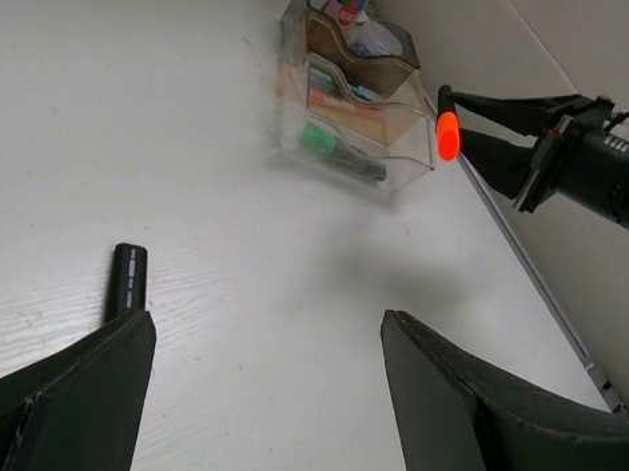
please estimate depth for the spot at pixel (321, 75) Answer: 60.0 centimetres
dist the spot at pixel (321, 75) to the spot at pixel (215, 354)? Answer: 35.5 centimetres
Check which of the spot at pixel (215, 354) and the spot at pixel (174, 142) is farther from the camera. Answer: the spot at pixel (174, 142)
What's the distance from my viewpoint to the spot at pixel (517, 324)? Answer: 61.0 centimetres
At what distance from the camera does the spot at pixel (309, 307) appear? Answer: 45.4 centimetres
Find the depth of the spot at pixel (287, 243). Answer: 47.8 centimetres
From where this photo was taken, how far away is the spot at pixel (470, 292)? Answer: 59.2 centimetres
